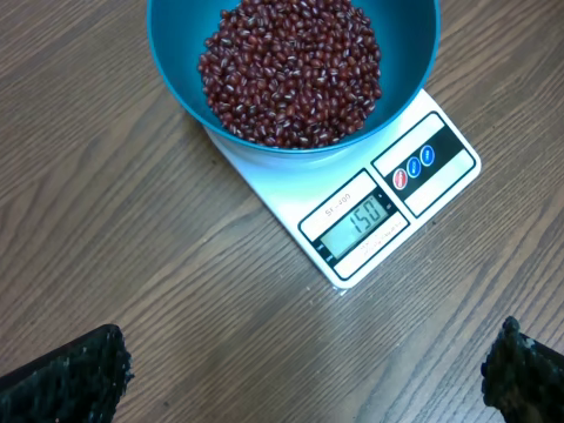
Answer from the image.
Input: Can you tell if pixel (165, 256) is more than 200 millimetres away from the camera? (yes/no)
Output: Yes.
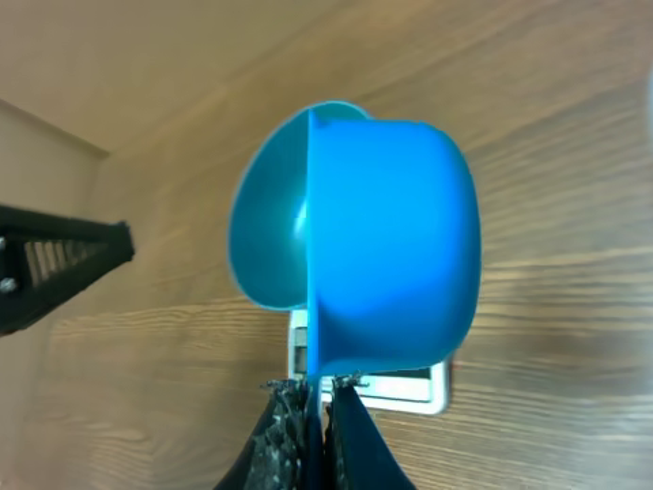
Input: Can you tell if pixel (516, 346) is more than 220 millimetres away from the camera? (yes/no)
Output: Yes.
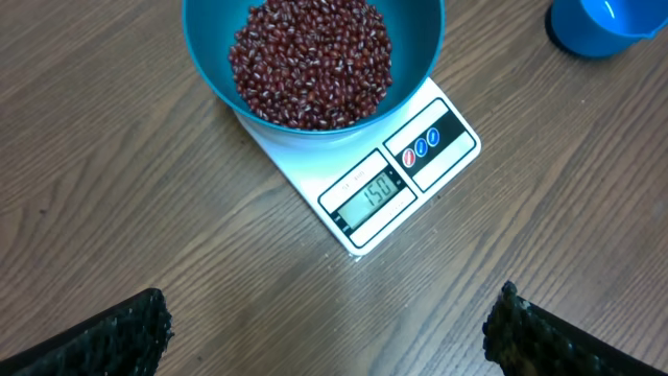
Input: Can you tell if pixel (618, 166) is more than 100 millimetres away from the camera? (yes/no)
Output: Yes.
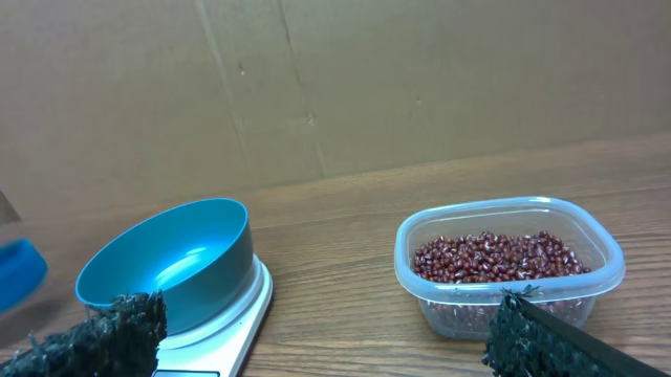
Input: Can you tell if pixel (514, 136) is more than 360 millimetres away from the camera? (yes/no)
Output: Yes.
